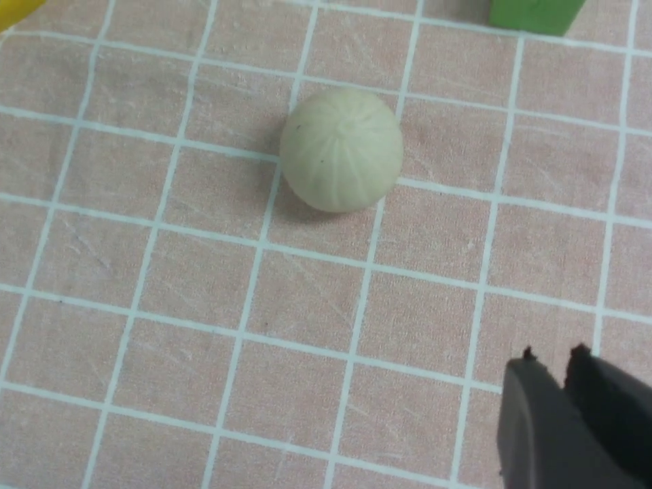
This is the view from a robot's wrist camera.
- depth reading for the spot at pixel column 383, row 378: 26 centimetres
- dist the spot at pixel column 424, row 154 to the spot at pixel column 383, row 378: 10 centimetres
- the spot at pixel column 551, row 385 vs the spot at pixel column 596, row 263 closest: the spot at pixel column 551, row 385
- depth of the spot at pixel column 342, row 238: 28 centimetres
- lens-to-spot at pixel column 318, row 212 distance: 28 centimetres
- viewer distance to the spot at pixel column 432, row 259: 28 centimetres
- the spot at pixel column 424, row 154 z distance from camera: 29 centimetres
